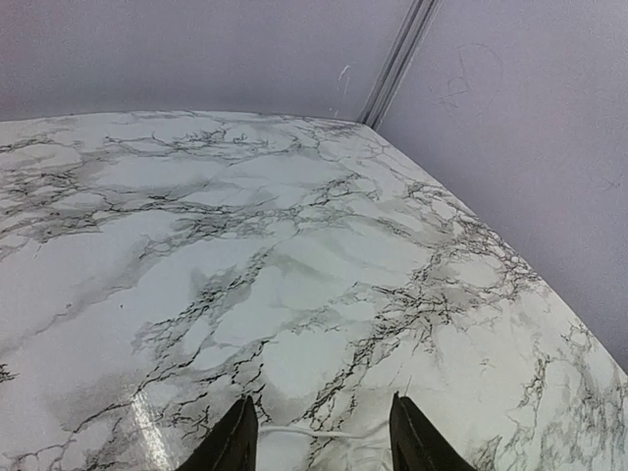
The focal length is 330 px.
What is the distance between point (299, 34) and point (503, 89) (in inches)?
13.42

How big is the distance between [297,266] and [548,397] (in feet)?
0.843

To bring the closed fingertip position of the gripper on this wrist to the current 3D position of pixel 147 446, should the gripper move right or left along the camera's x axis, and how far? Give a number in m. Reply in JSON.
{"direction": "left", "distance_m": 0.082}

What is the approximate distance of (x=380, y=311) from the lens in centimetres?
24.5

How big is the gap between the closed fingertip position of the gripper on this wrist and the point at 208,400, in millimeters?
87

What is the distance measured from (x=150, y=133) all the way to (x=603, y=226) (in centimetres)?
61.6

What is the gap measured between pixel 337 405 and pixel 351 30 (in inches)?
21.66

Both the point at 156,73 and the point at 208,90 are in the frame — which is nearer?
the point at 156,73

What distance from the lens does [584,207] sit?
1.263 ft

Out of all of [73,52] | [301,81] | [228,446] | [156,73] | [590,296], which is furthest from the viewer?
[301,81]

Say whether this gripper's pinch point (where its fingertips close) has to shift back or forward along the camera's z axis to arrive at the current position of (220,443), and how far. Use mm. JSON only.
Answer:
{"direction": "back", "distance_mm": 27}

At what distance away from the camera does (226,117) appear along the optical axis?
1.374ft

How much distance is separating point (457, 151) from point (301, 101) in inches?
11.34

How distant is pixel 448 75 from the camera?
521 mm

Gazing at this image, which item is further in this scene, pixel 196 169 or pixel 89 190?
pixel 196 169

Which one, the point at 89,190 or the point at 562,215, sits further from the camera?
the point at 562,215

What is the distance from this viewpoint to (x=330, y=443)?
156mm

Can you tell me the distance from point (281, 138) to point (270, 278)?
247 mm

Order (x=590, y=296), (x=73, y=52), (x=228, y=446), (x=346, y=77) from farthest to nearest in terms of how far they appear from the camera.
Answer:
(x=346, y=77) > (x=590, y=296) > (x=73, y=52) > (x=228, y=446)

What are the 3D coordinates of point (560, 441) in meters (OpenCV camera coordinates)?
(0.204, 0.169, 0.194)

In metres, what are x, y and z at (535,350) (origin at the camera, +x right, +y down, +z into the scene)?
(0.218, 0.110, 0.275)

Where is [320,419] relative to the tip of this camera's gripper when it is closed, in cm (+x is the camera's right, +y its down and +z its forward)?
(-0.1, 4.4, 7.2)

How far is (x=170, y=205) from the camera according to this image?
25.0 centimetres

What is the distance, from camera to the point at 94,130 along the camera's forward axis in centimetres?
29.2

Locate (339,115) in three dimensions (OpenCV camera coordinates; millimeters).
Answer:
(37, -246, 612)

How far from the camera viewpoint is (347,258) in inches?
11.03

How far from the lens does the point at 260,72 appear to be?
454mm
